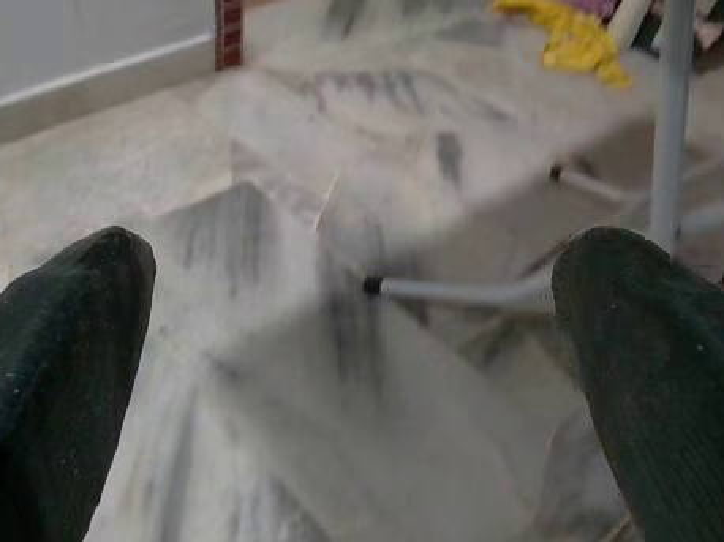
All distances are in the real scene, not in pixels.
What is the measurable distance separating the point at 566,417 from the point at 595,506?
0.400 feet

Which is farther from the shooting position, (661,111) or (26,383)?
(661,111)

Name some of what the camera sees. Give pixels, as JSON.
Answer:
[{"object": "yellow cloth", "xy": [576, 32]}]

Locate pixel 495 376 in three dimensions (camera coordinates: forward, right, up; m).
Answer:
(0.973, 0.196, -0.155)

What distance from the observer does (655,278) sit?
82 millimetres

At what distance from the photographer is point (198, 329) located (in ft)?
3.116

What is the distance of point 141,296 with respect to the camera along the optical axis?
0.094 m

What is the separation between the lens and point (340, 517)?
0.824m

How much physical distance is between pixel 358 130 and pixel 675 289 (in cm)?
126.3

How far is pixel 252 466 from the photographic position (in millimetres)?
843

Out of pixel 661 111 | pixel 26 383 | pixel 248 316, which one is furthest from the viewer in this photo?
pixel 248 316

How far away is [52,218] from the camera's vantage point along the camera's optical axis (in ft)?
3.415

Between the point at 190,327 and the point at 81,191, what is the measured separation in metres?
0.355

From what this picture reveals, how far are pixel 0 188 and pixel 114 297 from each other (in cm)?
116.3

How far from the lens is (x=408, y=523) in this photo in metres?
0.834

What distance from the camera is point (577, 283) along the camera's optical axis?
0.098 meters

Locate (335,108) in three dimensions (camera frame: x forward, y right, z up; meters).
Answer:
(1.344, -0.056, 0.347)

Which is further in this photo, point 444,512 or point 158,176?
point 158,176
